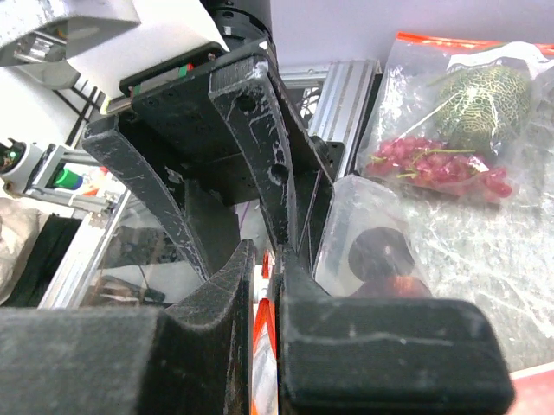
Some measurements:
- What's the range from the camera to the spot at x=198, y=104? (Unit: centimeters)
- About 13.7 cm.
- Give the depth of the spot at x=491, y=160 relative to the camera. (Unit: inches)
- 16.3 in, roughly.
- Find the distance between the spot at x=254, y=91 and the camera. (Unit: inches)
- The spot at x=254, y=91 sits about 4.7 in away.
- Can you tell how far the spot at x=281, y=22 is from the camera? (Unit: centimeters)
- Somewhere near 63.2 cm.
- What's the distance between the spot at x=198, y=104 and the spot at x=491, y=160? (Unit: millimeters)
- Around 402 mm.
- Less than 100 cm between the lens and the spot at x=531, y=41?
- yes
